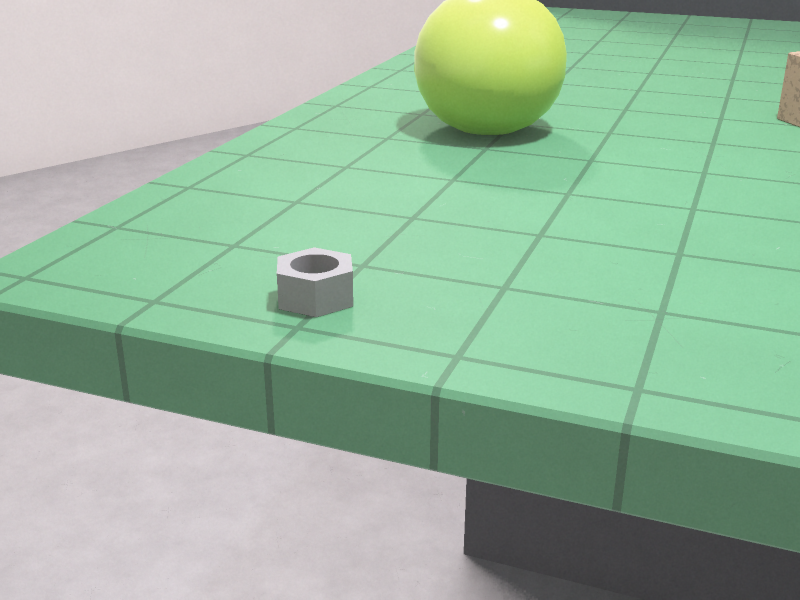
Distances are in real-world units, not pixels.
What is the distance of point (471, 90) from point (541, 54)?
0.131 ft

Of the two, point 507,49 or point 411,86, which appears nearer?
point 507,49

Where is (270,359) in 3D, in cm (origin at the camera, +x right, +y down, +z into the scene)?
(-4.0, 1.9, 30.0)

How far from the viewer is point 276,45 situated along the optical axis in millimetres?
3196

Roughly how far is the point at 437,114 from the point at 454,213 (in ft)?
0.390

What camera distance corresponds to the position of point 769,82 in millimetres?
651

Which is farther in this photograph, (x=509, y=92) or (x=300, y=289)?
(x=509, y=92)

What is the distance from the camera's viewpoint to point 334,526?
132.4 cm

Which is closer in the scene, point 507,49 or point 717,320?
point 717,320

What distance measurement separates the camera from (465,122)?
507 mm

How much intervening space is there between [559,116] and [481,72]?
98 millimetres

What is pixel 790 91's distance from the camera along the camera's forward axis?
1.798 feet

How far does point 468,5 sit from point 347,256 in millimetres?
211

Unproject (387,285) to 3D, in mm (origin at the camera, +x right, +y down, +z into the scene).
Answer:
(-5, -5, 348)

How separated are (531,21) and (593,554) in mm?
863

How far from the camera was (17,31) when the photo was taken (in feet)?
8.569

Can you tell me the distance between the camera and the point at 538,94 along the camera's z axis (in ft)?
1.629

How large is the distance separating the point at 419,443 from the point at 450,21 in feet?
0.895

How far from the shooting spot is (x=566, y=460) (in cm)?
27.5

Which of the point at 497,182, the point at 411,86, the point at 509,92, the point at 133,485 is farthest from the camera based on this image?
the point at 133,485

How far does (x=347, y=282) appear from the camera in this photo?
1.071 ft

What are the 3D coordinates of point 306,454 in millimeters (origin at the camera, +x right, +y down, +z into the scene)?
(-144, 238, 1480)

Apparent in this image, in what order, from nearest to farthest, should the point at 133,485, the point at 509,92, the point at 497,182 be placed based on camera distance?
the point at 497,182
the point at 509,92
the point at 133,485
